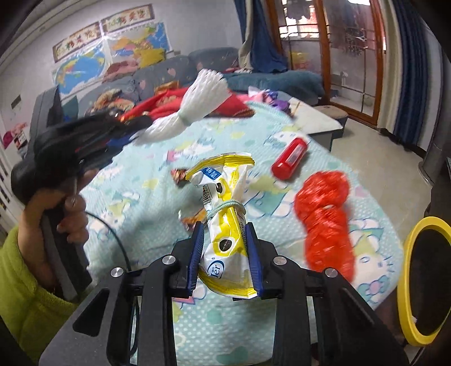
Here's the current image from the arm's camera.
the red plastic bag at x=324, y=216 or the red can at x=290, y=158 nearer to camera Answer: red plastic bag
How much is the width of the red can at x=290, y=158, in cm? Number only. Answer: 3.3
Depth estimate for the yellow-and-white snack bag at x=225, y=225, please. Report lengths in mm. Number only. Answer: 107
